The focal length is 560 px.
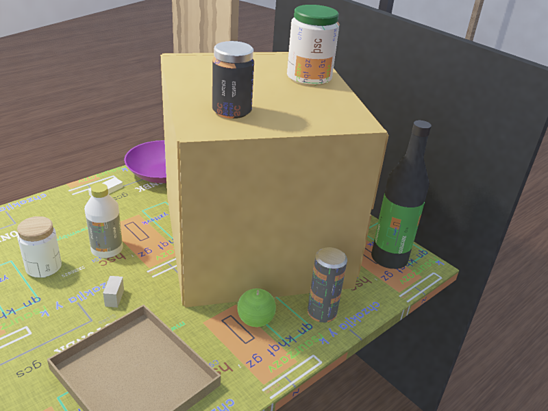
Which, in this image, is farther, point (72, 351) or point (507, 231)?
point (507, 231)

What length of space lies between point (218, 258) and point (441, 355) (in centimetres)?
77.2

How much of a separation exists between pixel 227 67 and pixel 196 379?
474 millimetres

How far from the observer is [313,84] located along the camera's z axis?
994 millimetres

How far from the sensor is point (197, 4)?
7.097 ft

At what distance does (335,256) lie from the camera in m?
0.919

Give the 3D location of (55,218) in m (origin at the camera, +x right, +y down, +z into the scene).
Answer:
(-0.458, 0.028, 1.165)

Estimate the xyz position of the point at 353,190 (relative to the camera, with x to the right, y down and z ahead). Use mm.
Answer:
(131, -24, 919)

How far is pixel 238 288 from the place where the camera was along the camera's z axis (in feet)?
3.238

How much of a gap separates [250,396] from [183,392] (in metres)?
0.100

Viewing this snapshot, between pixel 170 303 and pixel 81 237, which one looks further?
pixel 81 237

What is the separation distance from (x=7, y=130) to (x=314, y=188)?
2.256 meters

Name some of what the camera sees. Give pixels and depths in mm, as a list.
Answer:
- tray (134, 368): 866 mm
- block (114, 291): 959 mm
- bottle (403, 203): 1021 mm

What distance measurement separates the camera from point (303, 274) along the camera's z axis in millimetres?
1004

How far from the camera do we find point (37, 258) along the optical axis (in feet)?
3.237

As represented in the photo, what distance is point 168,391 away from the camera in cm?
83.6

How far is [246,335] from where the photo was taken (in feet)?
3.088

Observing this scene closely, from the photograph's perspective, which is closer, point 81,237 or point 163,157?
point 81,237
